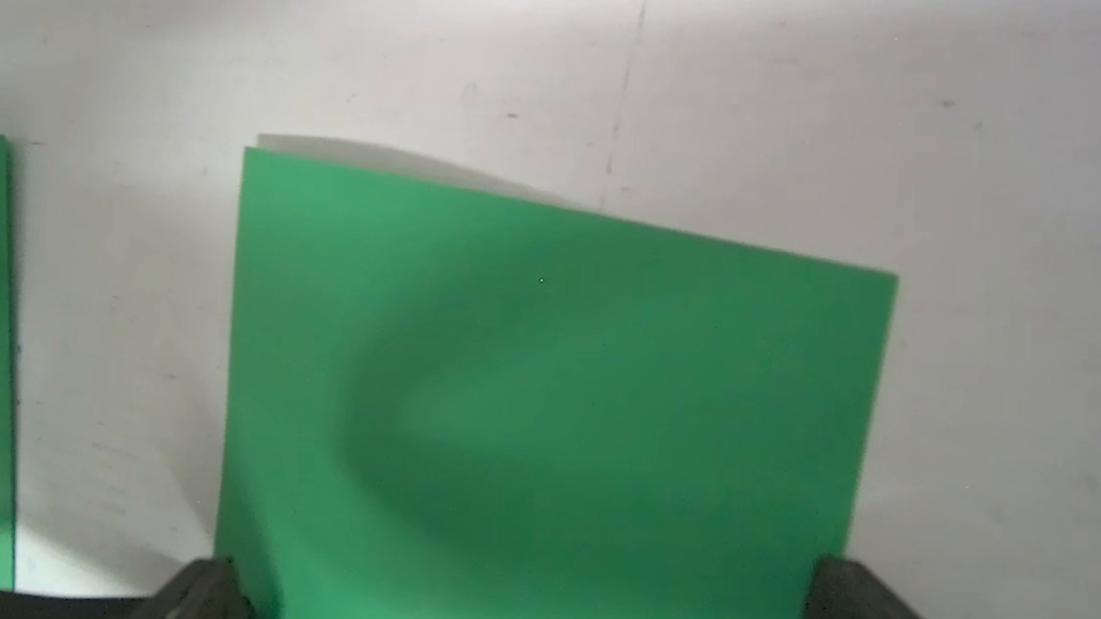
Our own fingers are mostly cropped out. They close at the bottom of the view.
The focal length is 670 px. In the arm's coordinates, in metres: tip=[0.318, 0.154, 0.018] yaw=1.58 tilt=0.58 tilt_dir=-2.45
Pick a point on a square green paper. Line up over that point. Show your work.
Square green paper: at (551, 410)
Going straight down, the gripper lands at: (556, 538)
Error right in the image ≈ -0.001 m
Error up in the image ≈ 0.020 m
Image right, in the arm's axes = (cos(yaw), sin(yaw)) = (cos(1.58), sin(1.58)) = (-0.009, 1.000)
Image up, in the arm's axes = (-sin(yaw), cos(yaw)) = (-1.000, -0.009)
Move = error right × image right + error up × image up = -0.001 × (-0.009, 1.000) + 0.020 × (-1.000, -0.009) = (-0.020, -0.001) m
Goal = tip + move = (0.318, 0.154) + (-0.020, -0.001) = (0.298, 0.153) m
Distance to move = √((-0.020)² + (-0.001)²) = 0.02002 m
Lined up before moving (within 0.02 m)? 0.02002 ≥ 0.02, so no
